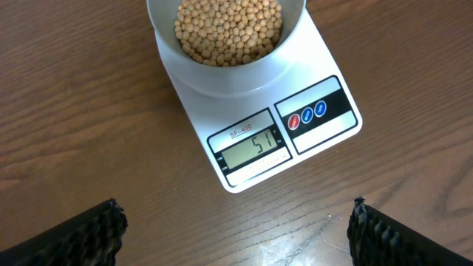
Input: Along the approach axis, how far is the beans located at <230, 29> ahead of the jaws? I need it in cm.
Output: Roughly 15.7 centimeters.
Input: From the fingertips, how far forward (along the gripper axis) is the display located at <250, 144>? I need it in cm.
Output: Roughly 13.3 centimeters.
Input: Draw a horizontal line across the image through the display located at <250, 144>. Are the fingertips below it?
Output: Yes.
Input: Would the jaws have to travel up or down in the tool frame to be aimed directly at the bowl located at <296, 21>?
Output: Up.
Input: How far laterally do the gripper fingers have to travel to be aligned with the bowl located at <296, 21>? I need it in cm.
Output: Right: 4.4 centimeters.
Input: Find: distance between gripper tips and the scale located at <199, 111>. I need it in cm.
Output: Roughly 15.0 centimeters.
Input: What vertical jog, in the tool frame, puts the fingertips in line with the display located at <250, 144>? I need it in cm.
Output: Down: 3.9 centimeters.
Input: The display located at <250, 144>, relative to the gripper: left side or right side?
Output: Right.
